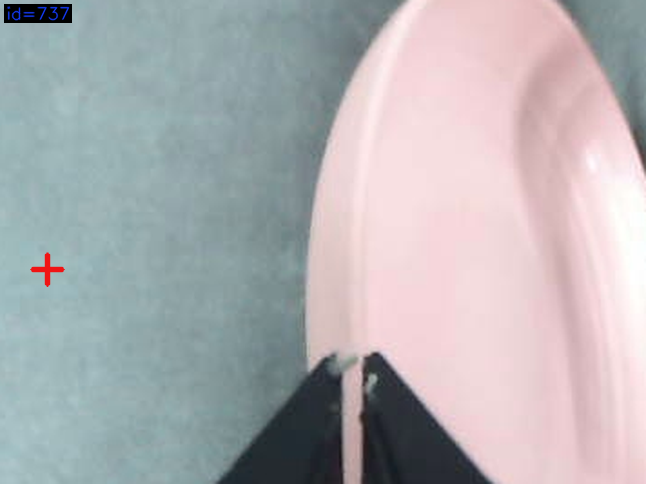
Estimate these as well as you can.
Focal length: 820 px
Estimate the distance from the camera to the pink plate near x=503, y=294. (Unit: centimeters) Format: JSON {"value_cm": 24.4}
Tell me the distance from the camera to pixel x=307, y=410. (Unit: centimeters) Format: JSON {"value_cm": 10.6}
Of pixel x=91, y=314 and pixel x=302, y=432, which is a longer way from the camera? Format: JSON {"value": "pixel x=91, y=314"}
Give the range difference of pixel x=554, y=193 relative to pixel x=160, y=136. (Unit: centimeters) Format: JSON {"value_cm": -6.3}
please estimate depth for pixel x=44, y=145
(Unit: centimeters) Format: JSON {"value_cm": 33.9}
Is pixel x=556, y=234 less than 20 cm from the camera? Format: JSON {"value": false}
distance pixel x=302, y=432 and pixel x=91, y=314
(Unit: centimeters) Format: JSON {"value_cm": 24.1}
